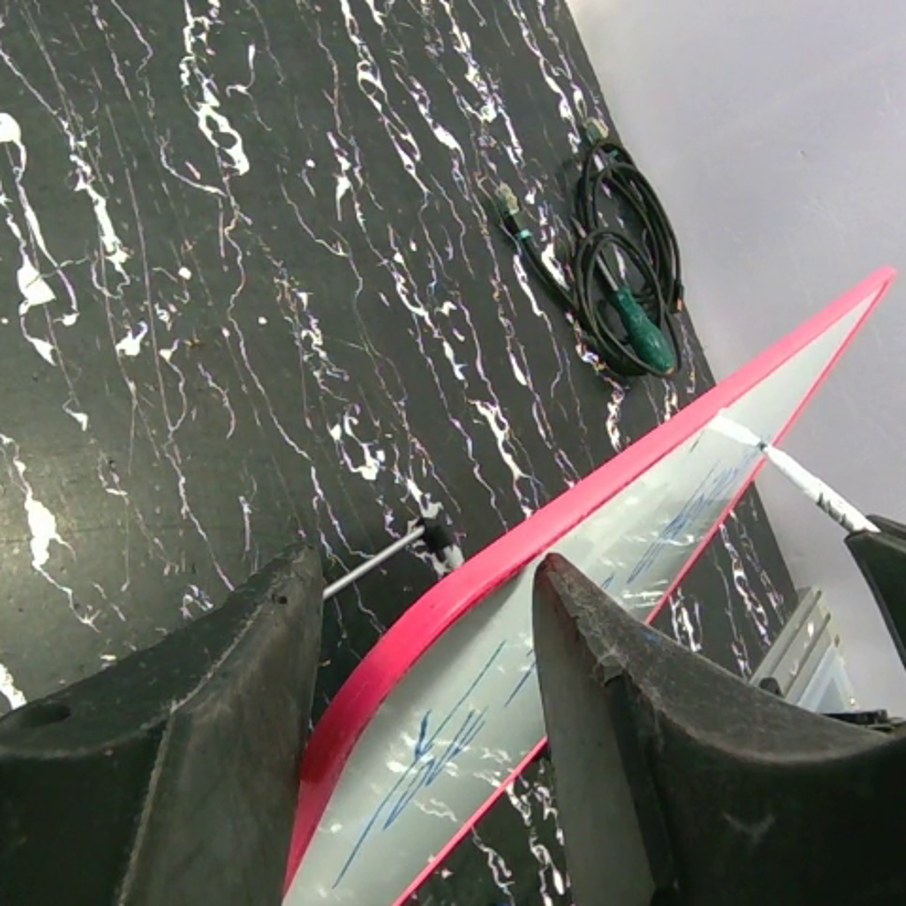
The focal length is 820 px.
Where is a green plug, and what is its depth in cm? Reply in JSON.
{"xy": [648, 344], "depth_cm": 72.6}
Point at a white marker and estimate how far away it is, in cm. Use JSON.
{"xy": [842, 510], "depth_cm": 40.3}
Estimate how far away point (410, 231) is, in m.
0.565
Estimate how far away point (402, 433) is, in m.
0.505
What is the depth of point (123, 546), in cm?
35.8
